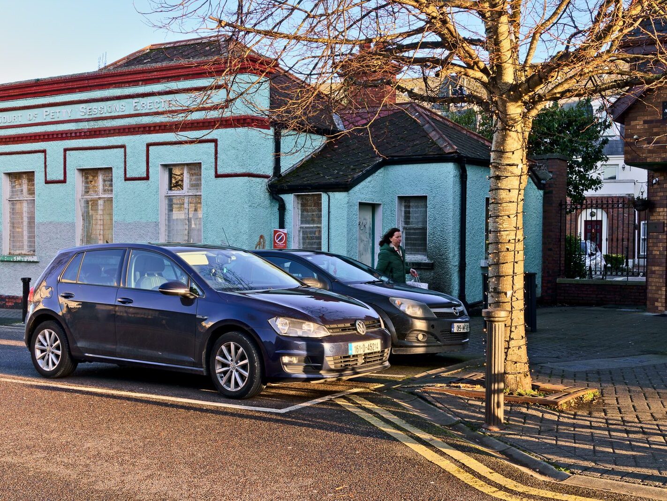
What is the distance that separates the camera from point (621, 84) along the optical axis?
7.50 meters

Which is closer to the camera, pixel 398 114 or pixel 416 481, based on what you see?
pixel 416 481

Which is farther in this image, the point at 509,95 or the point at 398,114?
the point at 398,114

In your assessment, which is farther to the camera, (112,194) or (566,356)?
(112,194)

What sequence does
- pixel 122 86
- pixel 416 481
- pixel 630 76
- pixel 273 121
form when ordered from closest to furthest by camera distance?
pixel 416 481 → pixel 630 76 → pixel 273 121 → pixel 122 86

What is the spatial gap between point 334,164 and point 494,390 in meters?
11.4

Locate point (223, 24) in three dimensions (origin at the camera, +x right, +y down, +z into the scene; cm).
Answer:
(-109, -224, 759)

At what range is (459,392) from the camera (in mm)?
7887

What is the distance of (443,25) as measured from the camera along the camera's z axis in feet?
24.5

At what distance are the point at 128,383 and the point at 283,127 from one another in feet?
17.2

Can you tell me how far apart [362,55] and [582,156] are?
18512 mm

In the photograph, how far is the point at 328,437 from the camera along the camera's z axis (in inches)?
247

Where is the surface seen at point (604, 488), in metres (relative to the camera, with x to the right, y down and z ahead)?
(1.76, 1.54, 4.96)

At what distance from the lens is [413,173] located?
17000 mm

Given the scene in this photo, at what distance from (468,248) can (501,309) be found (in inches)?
415

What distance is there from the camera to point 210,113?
1714cm

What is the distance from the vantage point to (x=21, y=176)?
20547 mm

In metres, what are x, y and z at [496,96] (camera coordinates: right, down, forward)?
(1.66, -1.57, 7.78)

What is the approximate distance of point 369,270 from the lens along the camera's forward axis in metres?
11.5

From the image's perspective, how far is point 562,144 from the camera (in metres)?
24.2

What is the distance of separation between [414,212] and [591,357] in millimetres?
7271

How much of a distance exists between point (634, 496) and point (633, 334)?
8.94m

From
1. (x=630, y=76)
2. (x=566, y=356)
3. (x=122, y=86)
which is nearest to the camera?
(x=630, y=76)
